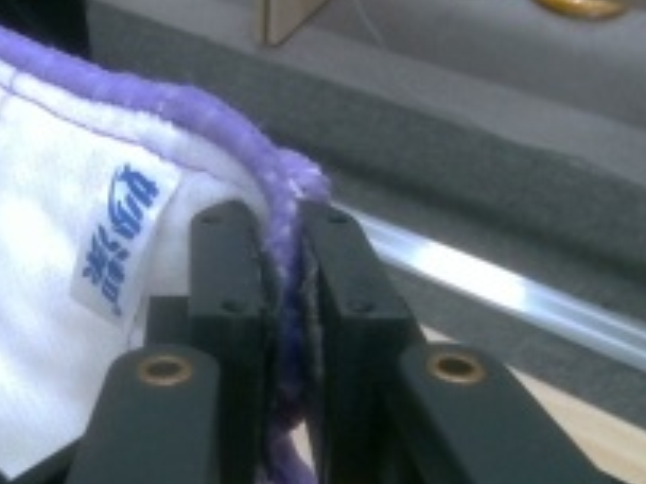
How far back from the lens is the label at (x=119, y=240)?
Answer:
Roughly 11.4 cm.
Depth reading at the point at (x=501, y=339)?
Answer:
Roughly 122.9 cm.
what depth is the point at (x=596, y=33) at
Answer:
Roughly 189.7 cm.
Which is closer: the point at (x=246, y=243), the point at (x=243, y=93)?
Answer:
The point at (x=246, y=243).
